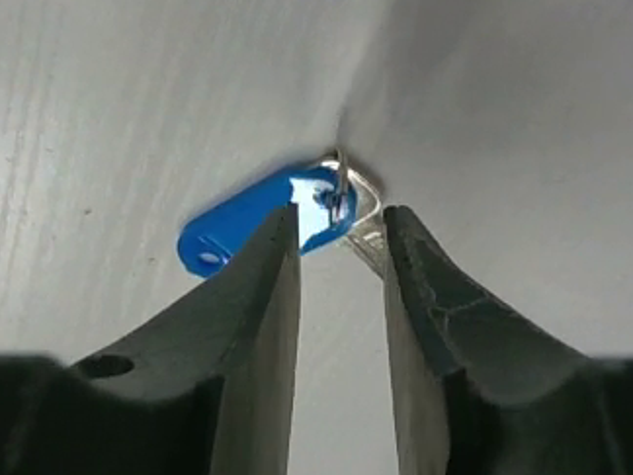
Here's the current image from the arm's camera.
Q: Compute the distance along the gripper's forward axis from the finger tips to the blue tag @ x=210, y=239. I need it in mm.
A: 15 millimetres
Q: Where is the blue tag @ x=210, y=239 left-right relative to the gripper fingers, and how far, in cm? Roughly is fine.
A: left: 3 centimetres
